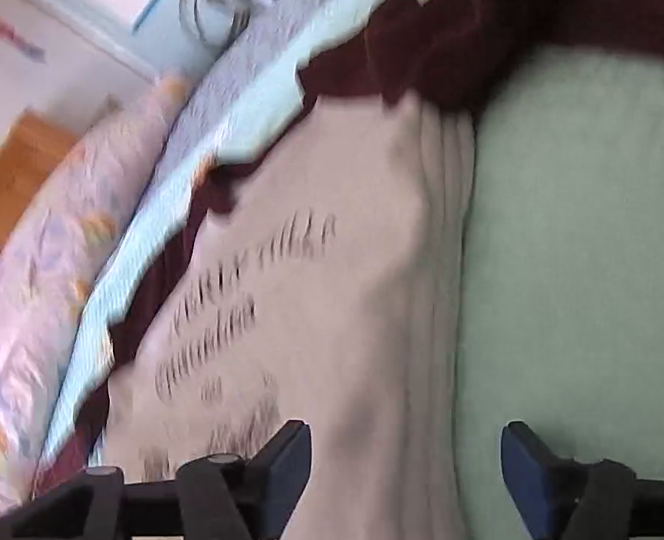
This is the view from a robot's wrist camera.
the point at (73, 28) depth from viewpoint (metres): 2.46
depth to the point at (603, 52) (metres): 0.20
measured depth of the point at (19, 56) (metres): 2.18
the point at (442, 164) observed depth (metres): 0.23
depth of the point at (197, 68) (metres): 2.64
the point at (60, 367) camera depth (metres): 1.03
